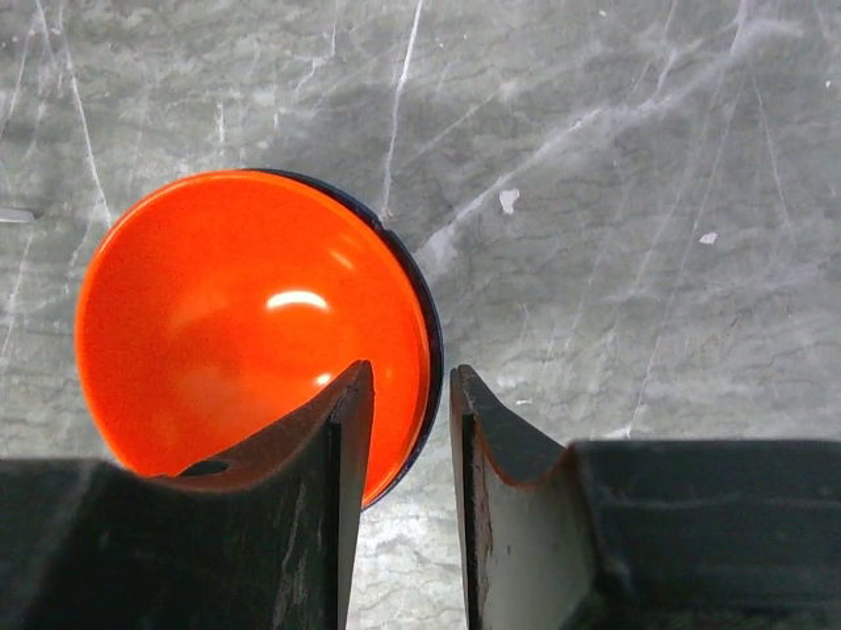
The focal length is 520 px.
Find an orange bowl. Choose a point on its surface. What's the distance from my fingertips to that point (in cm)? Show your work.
Where the fingertips would meet: pixel (419, 369), depth ≈ 14.9 cm
Orange bowl: pixel (241, 285), depth ≈ 17.9 cm
Forward = object depth - fingertip depth = 17.9 - 14.9 = 3.0 cm
Right of the fingertips ≈ -6.3 cm
Down from the fingertips ≈ -2.6 cm
Total distance = √(forward² + right² + down²) = √(3.0² + (-6.3)² + (-2.6)²) = 7.4 cm
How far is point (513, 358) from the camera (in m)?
0.210
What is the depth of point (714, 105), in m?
0.189
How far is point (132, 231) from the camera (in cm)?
15.3
